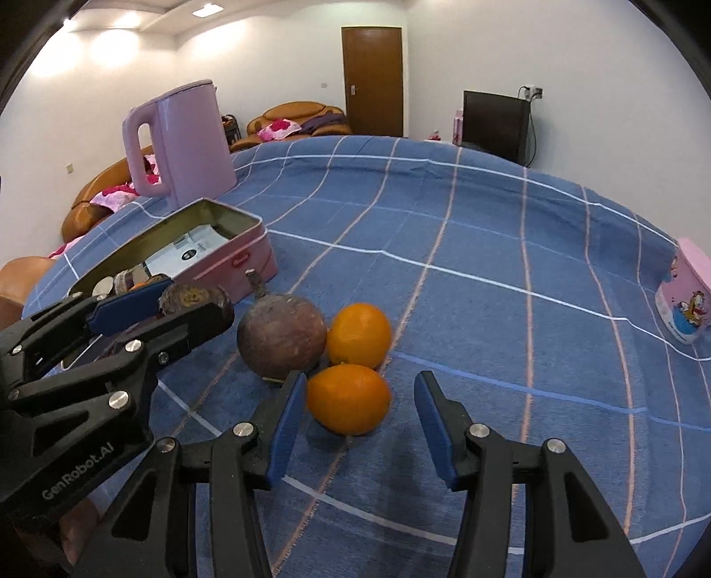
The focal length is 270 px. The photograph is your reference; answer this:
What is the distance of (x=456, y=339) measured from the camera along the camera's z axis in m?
0.167

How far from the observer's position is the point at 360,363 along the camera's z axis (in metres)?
0.136

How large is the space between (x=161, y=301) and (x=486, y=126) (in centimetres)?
193.0

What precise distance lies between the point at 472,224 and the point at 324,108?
3918mm

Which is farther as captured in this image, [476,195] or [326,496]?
[476,195]

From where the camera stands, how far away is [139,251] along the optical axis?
0.748 feet

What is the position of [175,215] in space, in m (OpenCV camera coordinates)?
(-0.207, -0.102, 0.246)

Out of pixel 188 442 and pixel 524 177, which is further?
pixel 524 177

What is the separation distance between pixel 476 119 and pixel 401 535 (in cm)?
209.1

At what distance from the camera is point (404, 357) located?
160 mm

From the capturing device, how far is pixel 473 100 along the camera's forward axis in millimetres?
1357

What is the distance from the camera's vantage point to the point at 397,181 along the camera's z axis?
31.9cm

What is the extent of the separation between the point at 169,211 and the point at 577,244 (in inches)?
24.28

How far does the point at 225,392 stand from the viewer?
144mm

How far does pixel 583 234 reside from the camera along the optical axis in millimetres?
233

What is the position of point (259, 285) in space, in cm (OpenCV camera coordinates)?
(-5.3, -1.1, 14.0)

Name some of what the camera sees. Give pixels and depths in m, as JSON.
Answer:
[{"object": "purplish stemmed fruit", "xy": [281, 335], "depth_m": 0.127}]

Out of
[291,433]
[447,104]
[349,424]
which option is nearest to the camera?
[291,433]
